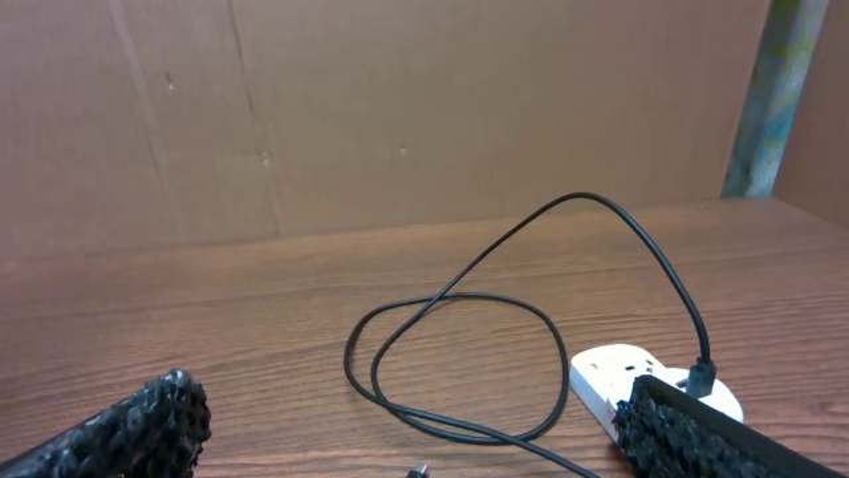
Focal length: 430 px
how far left-right is the white plug relative to the hand
Give it in inches. Round it. right 5 in
How far should the end effector advance along its axis to be level with the white plug in inches? Round it. around 7 in
